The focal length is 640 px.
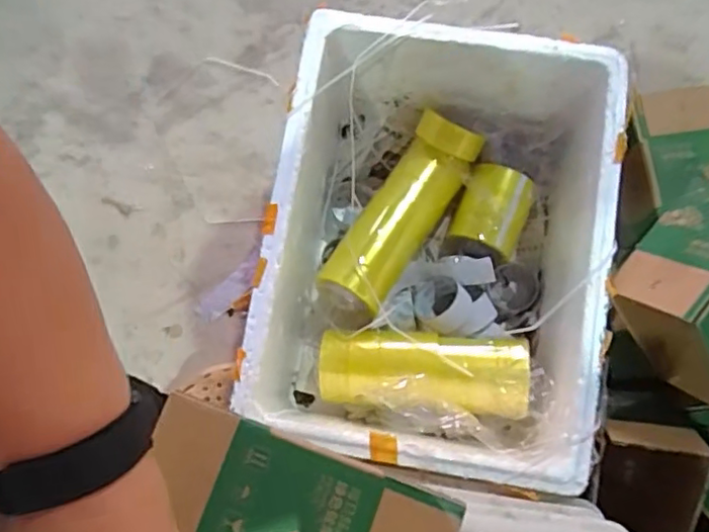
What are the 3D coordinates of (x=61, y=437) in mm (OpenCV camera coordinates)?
(-120, 70, 262)

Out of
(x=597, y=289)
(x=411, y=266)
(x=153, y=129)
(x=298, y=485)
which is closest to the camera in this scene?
(x=298, y=485)

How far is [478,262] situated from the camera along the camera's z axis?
3.317 feet

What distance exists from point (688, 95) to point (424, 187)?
1.366 ft

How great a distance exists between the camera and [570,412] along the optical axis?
78.6 centimetres

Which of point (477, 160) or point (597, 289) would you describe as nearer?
point (597, 289)

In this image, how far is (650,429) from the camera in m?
0.84

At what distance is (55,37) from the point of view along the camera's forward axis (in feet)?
3.93

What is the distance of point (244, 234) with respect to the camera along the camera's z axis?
1.14 metres

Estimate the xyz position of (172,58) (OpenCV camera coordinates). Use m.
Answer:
(-0.346, -0.395, 1.211)

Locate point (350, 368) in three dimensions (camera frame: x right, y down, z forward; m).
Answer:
(-0.006, 0.152, 0.945)

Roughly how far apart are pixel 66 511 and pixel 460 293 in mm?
786

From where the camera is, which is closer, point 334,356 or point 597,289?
point 597,289

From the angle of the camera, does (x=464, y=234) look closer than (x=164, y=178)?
Yes

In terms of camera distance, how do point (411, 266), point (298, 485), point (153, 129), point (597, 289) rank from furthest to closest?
point (153, 129) → point (411, 266) → point (597, 289) → point (298, 485)

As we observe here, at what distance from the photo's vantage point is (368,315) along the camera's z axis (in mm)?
993

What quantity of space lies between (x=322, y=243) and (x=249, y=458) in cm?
60.2

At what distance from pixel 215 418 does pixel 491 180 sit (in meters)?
0.66

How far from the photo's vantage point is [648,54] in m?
1.24

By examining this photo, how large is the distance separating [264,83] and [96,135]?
1.069ft

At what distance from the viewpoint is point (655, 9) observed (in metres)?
1.25

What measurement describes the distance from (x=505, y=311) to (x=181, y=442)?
0.65m

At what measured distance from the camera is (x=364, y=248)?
0.98 metres
